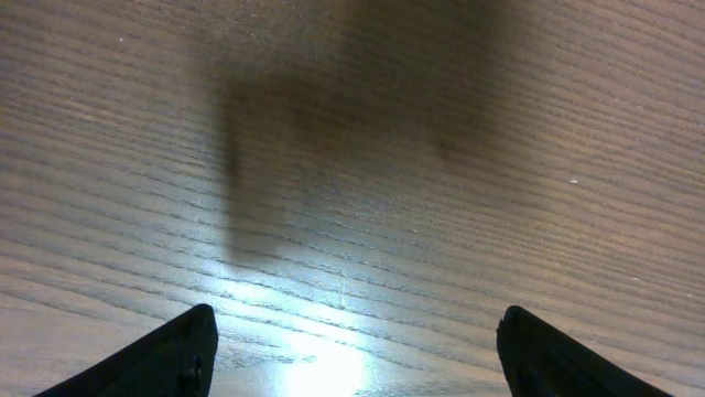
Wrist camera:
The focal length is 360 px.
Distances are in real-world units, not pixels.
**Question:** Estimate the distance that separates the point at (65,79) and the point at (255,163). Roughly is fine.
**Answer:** 7 centimeters

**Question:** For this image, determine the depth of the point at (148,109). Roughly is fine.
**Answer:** 13 centimeters

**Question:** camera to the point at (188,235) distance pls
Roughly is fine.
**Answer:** 14 centimeters

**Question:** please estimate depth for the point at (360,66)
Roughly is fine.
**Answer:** 13 centimeters

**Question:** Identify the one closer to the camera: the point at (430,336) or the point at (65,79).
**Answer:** the point at (65,79)

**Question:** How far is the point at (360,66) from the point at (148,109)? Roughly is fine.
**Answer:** 8 centimeters

